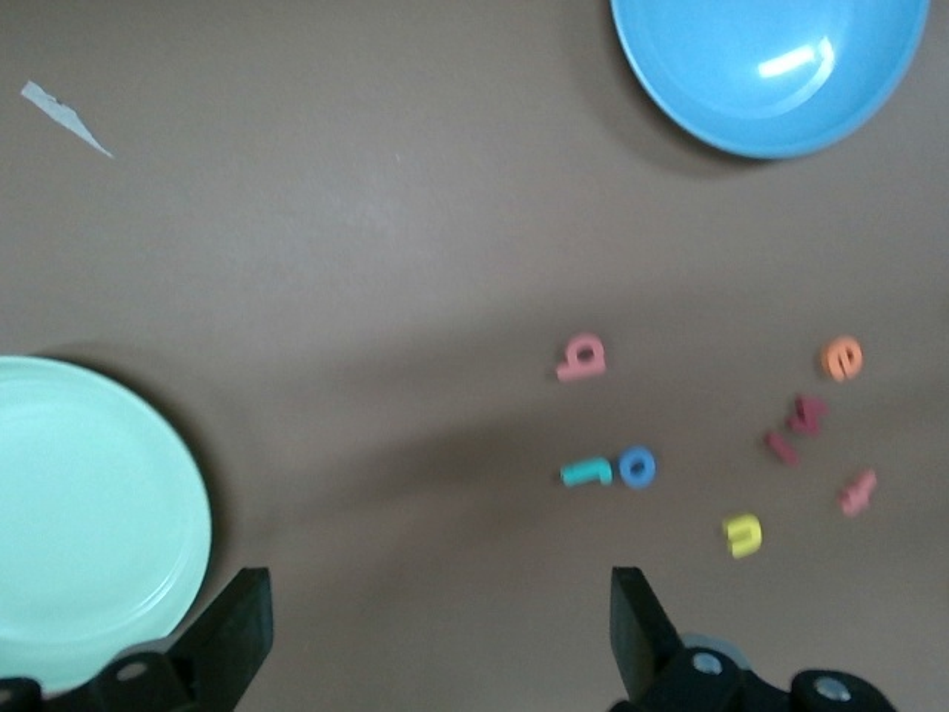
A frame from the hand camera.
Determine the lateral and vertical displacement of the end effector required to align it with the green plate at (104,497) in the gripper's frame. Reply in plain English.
In the gripper's own frame, pointing the fingers straight at the green plate at (104,497) calls for a shift of 216 millimeters to the left and 35 millimeters down.
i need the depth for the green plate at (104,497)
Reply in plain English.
Relative to the camera, the green plate sits at a depth of 343 millimeters.
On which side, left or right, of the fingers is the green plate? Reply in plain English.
Aligning the TCP with the green plate requires a shift to the left.
